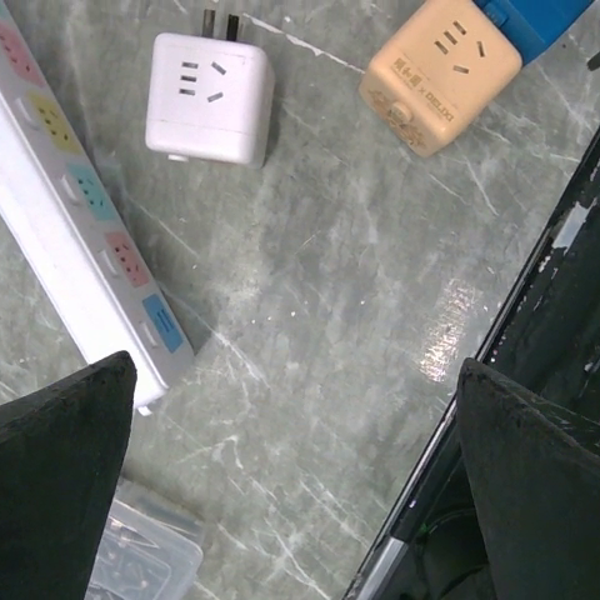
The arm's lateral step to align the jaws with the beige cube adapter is 6.6 cm to the right.
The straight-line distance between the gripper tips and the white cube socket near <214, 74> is 18.0 cm.
